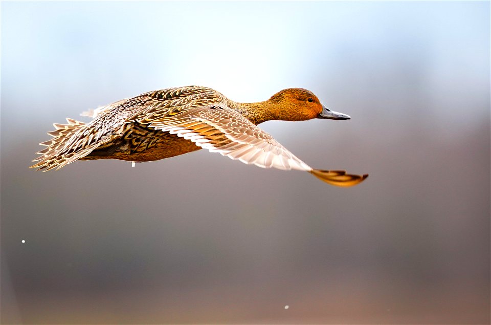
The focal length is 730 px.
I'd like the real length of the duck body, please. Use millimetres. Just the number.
490
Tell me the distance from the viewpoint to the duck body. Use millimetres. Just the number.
1142
